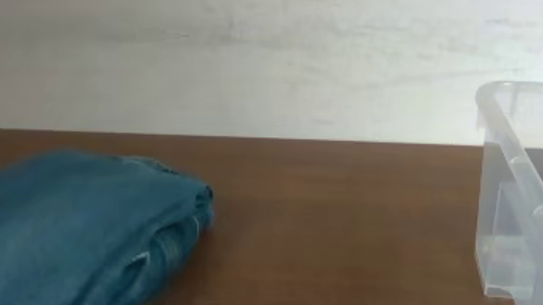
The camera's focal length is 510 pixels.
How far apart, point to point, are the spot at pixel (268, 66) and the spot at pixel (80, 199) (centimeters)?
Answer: approx 29.4 centimeters
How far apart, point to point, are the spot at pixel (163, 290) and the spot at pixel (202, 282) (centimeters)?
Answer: approx 2.9 centimeters
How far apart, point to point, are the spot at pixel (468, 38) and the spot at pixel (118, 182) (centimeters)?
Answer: approx 39.5 centimeters
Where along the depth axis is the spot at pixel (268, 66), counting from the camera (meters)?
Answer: It's roughly 0.607 meters from the lens.
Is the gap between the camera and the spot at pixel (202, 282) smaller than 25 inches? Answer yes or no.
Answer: Yes
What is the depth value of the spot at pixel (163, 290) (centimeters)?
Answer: The camera is 38.0 centimeters from the spot at pixel (163, 290).
